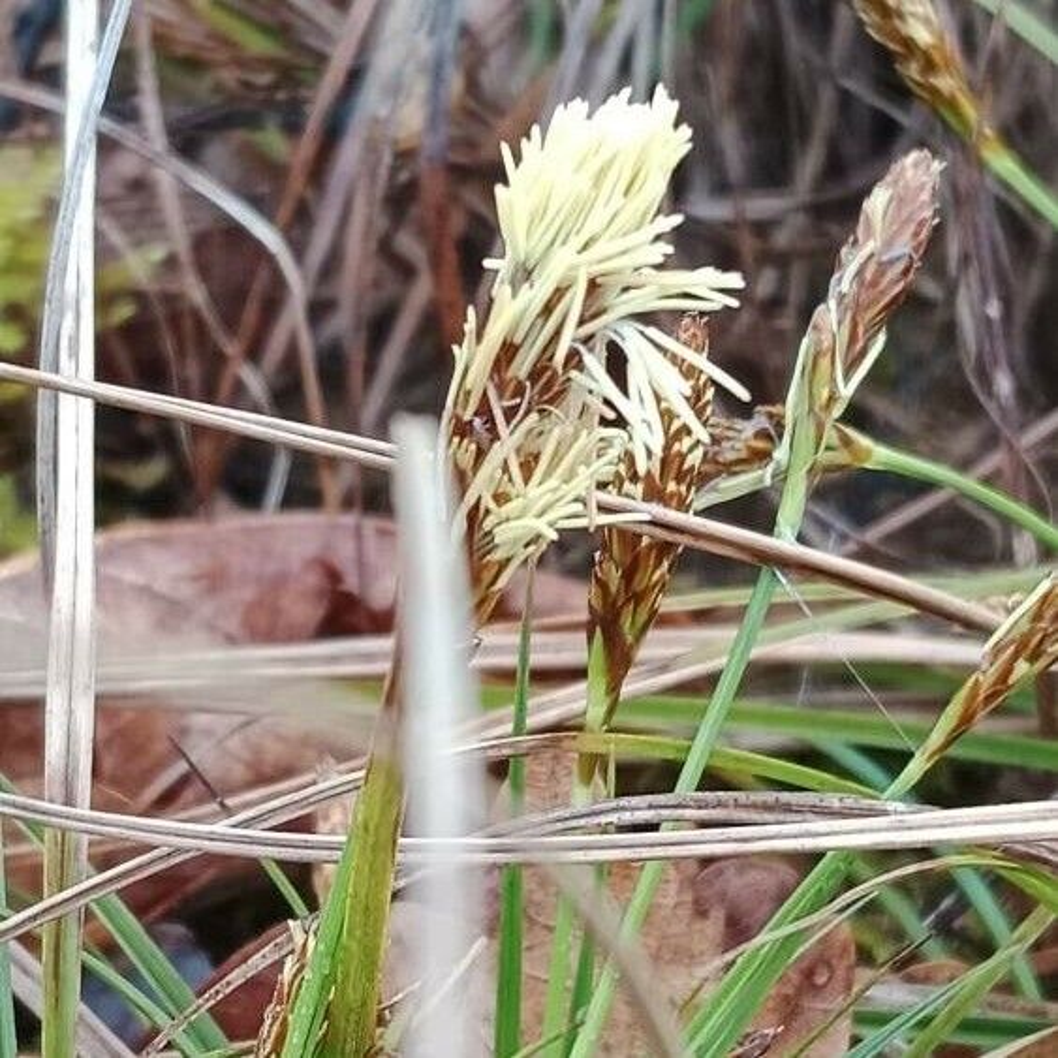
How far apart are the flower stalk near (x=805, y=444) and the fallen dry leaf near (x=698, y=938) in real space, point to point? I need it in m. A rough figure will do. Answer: 0.03 m
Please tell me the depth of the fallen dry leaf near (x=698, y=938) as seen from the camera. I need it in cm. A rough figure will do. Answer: 13 cm
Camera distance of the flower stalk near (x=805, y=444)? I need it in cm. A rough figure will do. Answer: 11 cm
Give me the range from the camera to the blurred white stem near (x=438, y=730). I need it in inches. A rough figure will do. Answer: 3 in
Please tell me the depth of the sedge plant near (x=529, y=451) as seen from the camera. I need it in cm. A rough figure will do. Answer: 9 cm
